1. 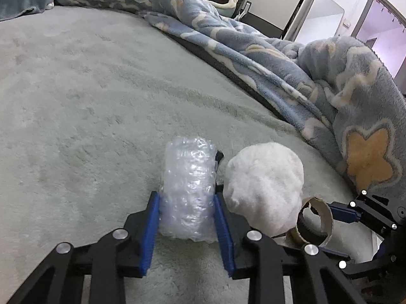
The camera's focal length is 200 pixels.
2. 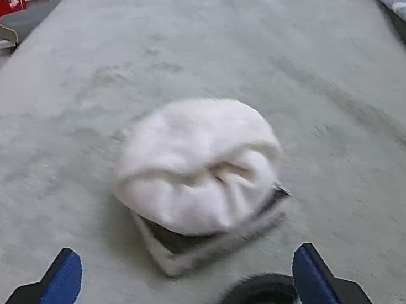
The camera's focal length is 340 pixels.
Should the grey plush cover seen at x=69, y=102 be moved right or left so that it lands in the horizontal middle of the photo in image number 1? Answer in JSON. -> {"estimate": "right"}
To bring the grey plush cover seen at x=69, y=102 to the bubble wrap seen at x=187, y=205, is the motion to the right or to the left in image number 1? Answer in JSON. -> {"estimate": "right"}
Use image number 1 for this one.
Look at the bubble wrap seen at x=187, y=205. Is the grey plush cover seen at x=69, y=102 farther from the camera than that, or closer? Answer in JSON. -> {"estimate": "farther"}
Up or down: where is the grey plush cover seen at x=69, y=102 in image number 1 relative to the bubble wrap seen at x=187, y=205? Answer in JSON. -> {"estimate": "up"}
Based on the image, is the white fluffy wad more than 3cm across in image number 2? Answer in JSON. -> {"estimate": true}
